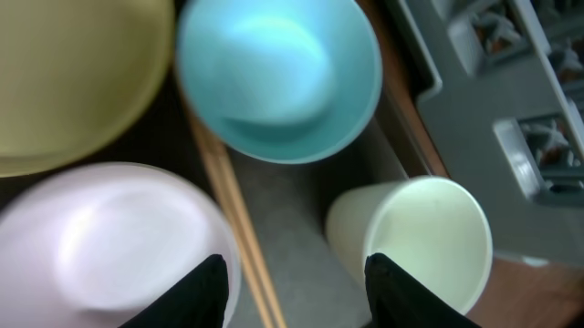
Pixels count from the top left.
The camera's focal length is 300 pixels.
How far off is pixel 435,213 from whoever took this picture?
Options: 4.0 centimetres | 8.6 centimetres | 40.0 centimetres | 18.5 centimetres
18.5 centimetres
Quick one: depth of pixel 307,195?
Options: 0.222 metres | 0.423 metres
0.222 metres
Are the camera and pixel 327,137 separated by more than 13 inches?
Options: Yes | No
No
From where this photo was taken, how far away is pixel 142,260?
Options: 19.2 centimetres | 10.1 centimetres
19.2 centimetres
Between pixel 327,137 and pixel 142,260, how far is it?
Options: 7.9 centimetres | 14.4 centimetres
14.4 centimetres
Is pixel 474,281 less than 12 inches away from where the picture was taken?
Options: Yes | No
Yes
